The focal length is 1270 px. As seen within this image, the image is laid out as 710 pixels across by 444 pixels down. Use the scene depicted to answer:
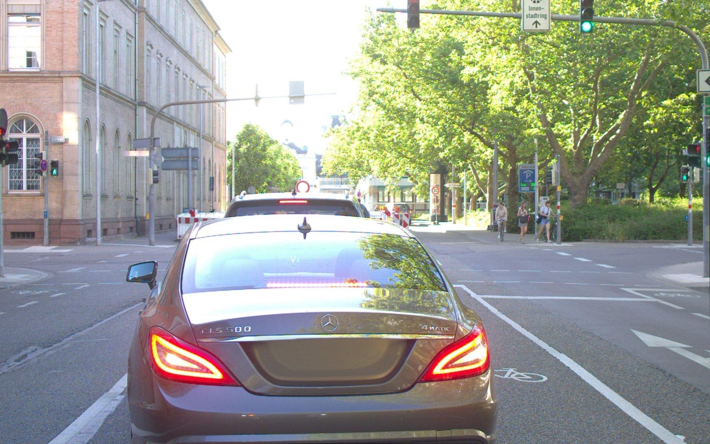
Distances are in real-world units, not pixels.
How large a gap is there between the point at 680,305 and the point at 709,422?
1129cm

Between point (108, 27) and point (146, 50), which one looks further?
point (146, 50)

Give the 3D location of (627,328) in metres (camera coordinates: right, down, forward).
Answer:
(3.47, 1.39, 16.03)

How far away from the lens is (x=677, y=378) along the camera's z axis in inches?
445

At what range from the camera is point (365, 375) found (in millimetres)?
5708

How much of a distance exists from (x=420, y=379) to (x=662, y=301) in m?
15.8

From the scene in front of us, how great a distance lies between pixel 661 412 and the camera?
9.37 m

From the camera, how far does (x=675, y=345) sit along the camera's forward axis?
46.1ft

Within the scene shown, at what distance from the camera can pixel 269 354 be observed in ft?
18.7

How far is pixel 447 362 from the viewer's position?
5.78 m

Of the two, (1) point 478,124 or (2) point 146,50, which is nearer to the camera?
(2) point 146,50

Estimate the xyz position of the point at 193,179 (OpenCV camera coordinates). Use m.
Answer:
(-8.74, -2.06, 69.75)

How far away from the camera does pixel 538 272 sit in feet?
91.9

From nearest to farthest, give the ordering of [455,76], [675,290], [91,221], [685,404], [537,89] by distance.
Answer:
[685,404]
[675,290]
[91,221]
[537,89]
[455,76]

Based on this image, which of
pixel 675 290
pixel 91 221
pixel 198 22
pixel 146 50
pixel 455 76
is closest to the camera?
pixel 675 290

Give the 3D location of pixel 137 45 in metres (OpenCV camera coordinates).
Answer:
(-9.17, -7.26, 53.90)

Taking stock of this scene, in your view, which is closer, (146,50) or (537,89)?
(537,89)

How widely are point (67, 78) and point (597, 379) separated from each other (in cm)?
3588

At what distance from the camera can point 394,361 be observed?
5622 millimetres

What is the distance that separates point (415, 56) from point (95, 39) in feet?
91.3

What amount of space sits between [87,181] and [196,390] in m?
39.6

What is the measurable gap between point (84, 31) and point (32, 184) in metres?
5.66

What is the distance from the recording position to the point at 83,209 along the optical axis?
4434 centimetres
